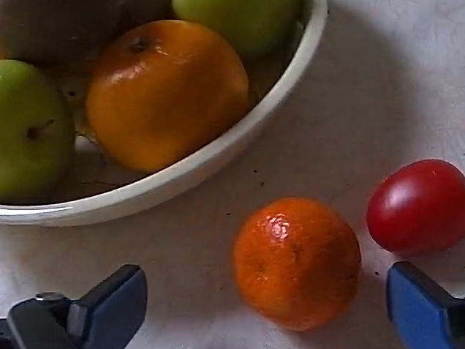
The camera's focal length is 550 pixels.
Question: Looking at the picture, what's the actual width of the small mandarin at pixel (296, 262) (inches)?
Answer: 1.5in

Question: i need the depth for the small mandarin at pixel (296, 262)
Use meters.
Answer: 0.146m

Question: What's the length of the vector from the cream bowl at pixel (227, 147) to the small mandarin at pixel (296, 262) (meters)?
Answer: 0.044m

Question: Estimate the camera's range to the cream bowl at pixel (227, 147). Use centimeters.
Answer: 16.9cm

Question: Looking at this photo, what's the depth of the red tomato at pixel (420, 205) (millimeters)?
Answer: 160mm

